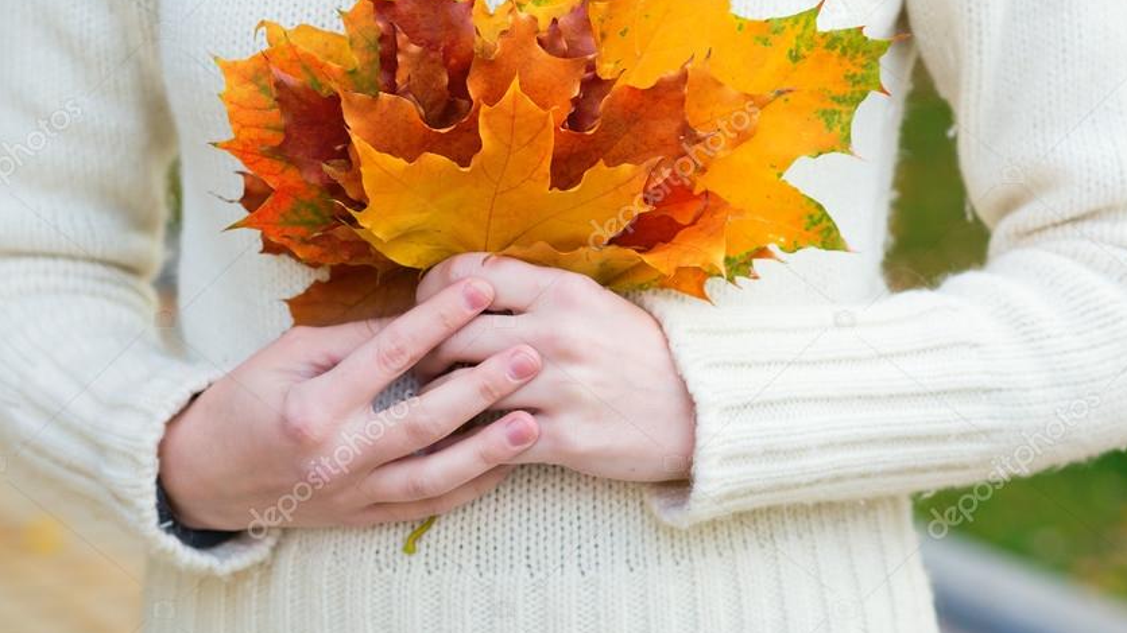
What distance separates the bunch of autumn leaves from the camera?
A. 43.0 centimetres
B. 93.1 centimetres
B
